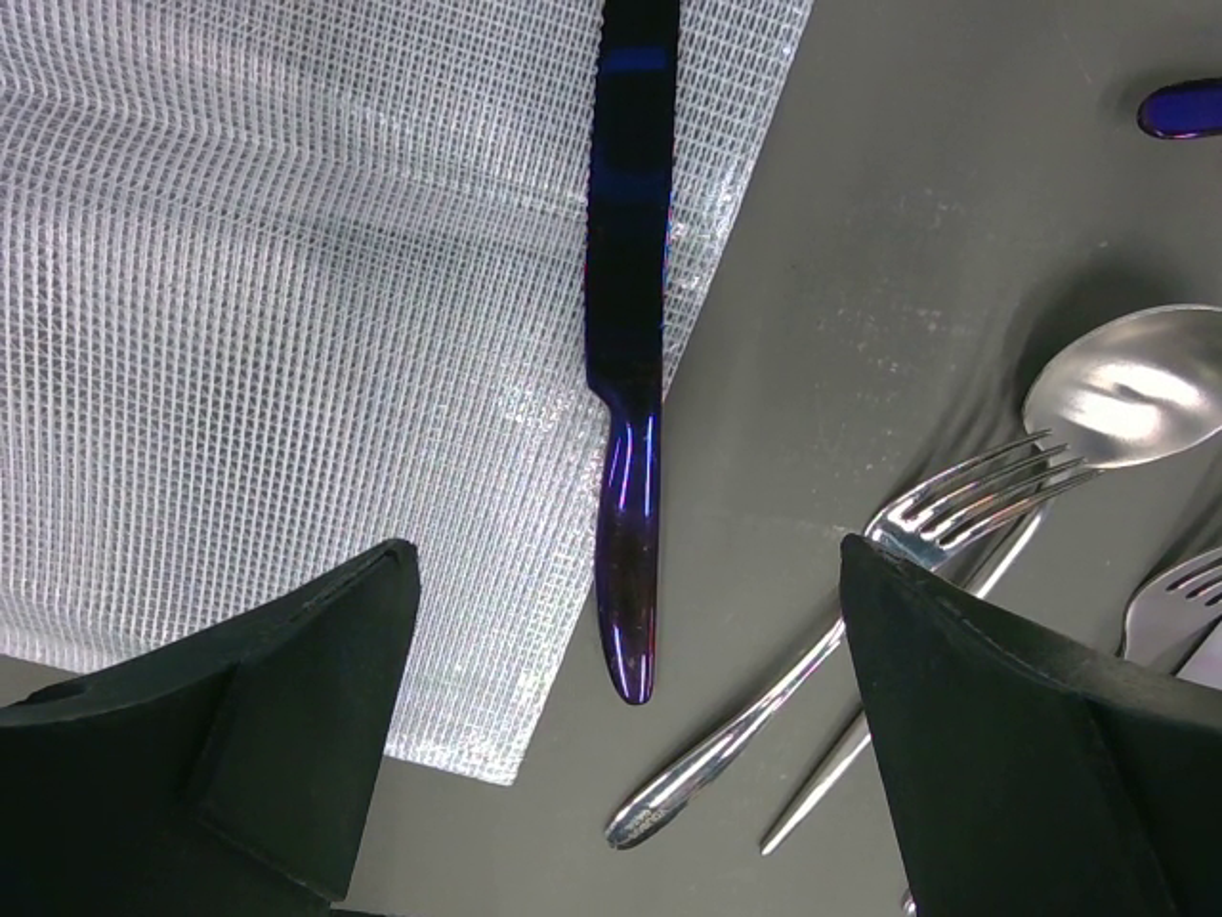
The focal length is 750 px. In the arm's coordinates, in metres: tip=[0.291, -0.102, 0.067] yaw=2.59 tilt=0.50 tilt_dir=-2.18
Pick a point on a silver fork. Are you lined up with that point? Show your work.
Silver fork: pixel (955, 507)
Going straight down, the gripper lands at: (622, 465)
Gap right in the image ≈ 0.092 m
Gap up in the image ≈ -0.015 m
Image right, in the arm's axes = (cos(yaw), sin(yaw)) = (cos(2.59), sin(2.59)) = (-0.852, 0.524)
Image up, in the arm's axes = (-sin(yaw), cos(yaw)) = (-0.524, -0.852)
Move = gap right × image right + gap up × image up = 0.092 × (-0.852, 0.524) + (-0.015) × (-0.524, -0.852) = (-0.071, 0.061) m
Goal = tip + move = (0.291, -0.102) + (-0.071, 0.061) = (0.220, -0.041) m
Distance to move = √((-0.071)² + 0.061²) = 0.094 m
Lined up (within 0.02 m)? 0.094 ≥ 0.02, so no
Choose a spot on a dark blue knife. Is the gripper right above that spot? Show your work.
Dark blue knife: pixel (631, 287)
Going straight down, the gripper lands at: (622, 465)
Gap right in the image ≈ 0.003 m
Gap up in the image ≈ 0.045 m
Image right, in the arm's axes = (cos(yaw), sin(yaw)) = (cos(2.59), sin(2.59)) = (-0.852, 0.524)
Image up, in the arm's axes = (-sin(yaw), cos(yaw)) = (-0.524, -0.852)
Move = gap right × image right + gap up × image up = 0.003 × (-0.852, 0.524) + 0.045 × (-0.524, -0.852) = (-0.026, -0.037) m
Goal = tip + move = (0.291, -0.102) + (-0.026, -0.037) = (0.265, -0.139) m
Distance to move = √((-0.026)² + (-0.037)²) = 0.045 m
Lined up (within 0.02 m)? 0.045 ≥ 0.02, so no
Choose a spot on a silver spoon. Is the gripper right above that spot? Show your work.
Silver spoon: pixel (1137, 390)
Going straight down, the gripper lands at: (622, 465)
Gap right in the image ≈ 0.120 m
Gap up in the image ≈ 0.022 m
Image right, in the arm's axes = (cos(yaw), sin(yaw)) = (cos(2.59), sin(2.59)) = (-0.852, 0.524)
Image up, in the arm's axes = (-sin(yaw), cos(yaw)) = (-0.524, -0.852)
Move = gap right × image right + gap up × image up = 0.120 × (-0.852, 0.524) + 0.022 × (-0.524, -0.852) = (-0.114, 0.044) m
Goal = tip + move = (0.291, -0.102) + (-0.114, 0.044) = (0.177, -0.058) m
Distance to move = √((-0.114)² + 0.044²) = 0.122 m
Lined up (within 0.02 m)? 0.122 ≥ 0.02, so no
